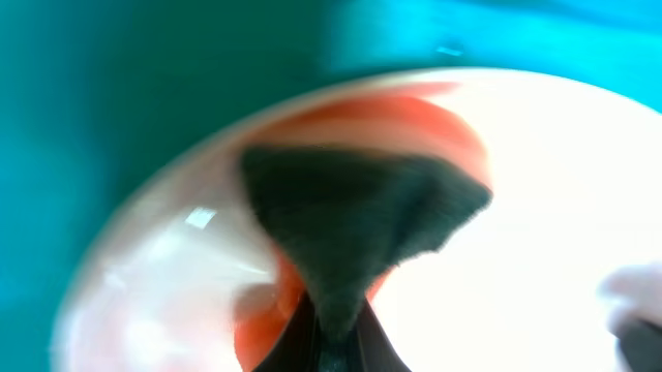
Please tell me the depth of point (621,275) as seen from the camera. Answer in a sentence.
Along the camera's viewing axis, point (621,275) is 11.2 cm out.
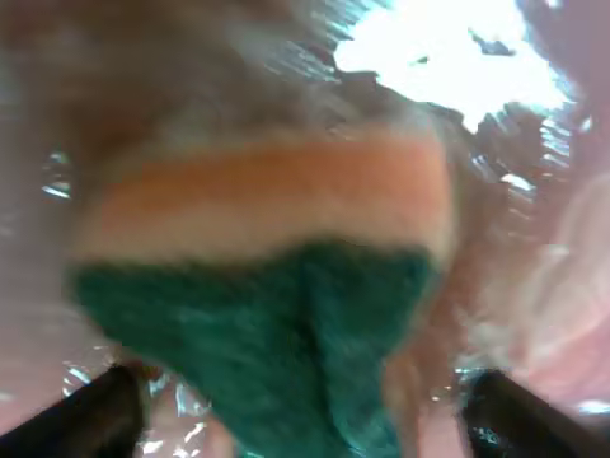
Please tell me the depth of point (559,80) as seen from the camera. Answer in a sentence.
Along the camera's viewing axis, point (559,80) is 5.9 cm out.
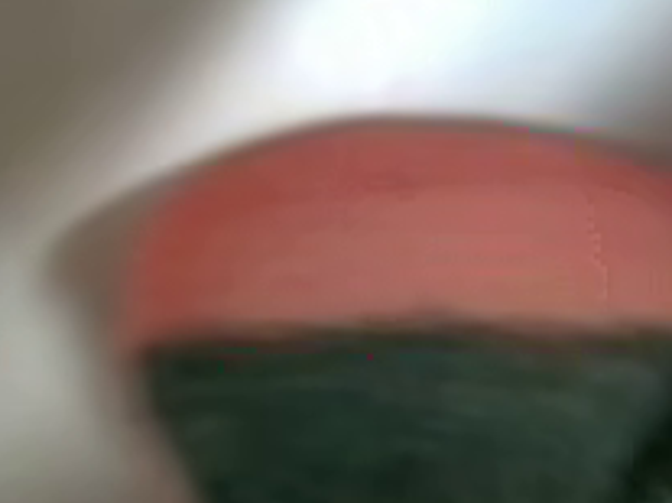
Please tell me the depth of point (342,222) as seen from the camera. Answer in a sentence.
Along the camera's viewing axis, point (342,222) is 8.2 cm out.
